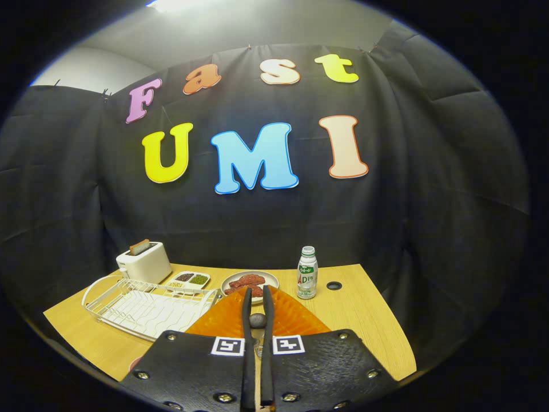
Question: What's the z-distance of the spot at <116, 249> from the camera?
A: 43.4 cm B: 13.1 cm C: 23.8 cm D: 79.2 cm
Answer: D: 79.2 cm

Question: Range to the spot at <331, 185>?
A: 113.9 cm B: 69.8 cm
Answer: B: 69.8 cm

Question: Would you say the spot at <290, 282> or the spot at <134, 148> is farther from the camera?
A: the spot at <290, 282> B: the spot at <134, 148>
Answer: B: the spot at <134, 148>

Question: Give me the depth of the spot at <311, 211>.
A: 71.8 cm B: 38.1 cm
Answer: A: 71.8 cm

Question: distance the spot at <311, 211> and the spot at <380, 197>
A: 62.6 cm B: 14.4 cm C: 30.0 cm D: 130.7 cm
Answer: C: 30.0 cm

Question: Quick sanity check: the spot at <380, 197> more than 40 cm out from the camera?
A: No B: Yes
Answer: B: Yes

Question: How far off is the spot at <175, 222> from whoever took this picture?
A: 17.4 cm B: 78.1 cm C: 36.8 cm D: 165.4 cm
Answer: B: 78.1 cm

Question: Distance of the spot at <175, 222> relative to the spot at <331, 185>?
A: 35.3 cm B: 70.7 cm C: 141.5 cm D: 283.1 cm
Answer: B: 70.7 cm

